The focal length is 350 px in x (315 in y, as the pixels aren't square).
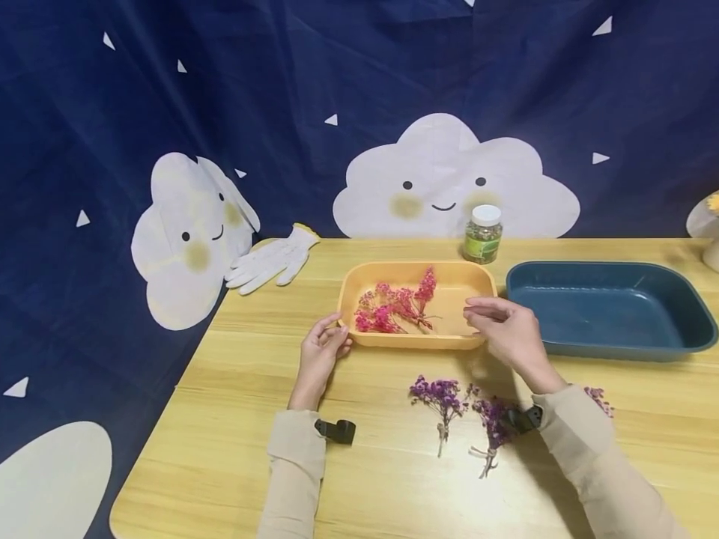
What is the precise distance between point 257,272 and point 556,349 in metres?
0.557

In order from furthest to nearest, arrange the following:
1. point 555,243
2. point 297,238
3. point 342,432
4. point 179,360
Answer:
1. point 297,238
2. point 555,243
3. point 179,360
4. point 342,432

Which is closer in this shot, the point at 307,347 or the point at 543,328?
the point at 307,347

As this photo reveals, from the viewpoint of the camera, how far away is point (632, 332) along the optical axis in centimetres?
52.2

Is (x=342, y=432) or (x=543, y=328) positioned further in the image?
(x=543, y=328)

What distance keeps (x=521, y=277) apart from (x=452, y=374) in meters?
0.233

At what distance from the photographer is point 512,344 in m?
0.401

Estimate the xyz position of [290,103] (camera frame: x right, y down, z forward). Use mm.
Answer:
(-115, -305, 580)

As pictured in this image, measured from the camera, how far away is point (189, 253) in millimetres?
630

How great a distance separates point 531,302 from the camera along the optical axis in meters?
0.596

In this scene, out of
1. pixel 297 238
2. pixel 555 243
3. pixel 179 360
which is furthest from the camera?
pixel 297 238

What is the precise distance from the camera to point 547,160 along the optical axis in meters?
0.594

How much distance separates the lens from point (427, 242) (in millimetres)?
727

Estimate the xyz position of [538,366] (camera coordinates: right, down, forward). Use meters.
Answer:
(0.192, 0.116, 0.379)

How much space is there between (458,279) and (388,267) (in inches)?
4.98

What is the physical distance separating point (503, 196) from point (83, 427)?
2.442ft

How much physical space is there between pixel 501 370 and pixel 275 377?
34.7 centimetres

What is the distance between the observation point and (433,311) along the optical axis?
58.9 cm

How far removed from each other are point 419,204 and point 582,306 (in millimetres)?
342

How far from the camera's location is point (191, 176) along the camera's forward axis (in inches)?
24.40

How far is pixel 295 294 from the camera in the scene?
67.6 centimetres

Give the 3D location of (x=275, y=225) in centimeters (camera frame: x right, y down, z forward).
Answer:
(-18.5, -10.8, 76.5)

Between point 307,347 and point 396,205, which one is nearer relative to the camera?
point 307,347
